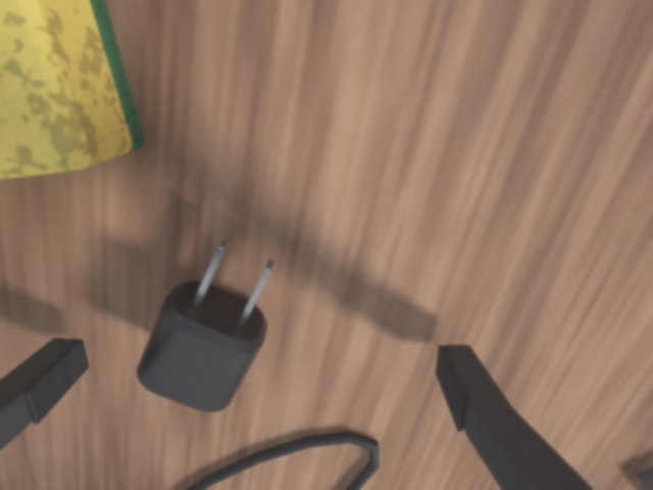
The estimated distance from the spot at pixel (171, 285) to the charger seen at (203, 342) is 28 mm.
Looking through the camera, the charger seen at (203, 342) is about 98 mm away.
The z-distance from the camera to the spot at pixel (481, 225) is 109 mm.
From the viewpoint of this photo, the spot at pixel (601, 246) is 111 mm away.
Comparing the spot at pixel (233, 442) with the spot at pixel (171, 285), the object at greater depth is the spot at pixel (233, 442).
